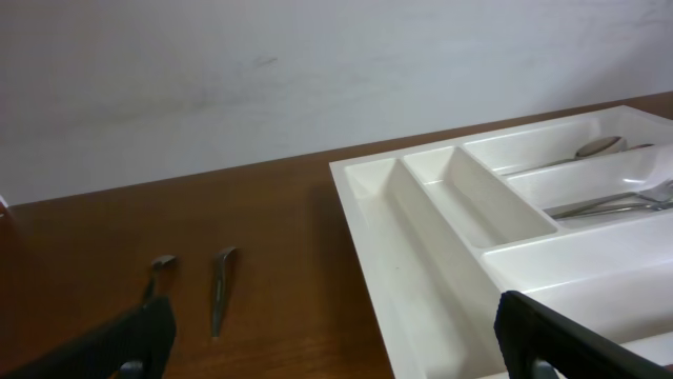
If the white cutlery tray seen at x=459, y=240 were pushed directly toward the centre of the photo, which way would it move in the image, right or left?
left
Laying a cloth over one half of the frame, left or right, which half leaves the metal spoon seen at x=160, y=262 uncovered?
right
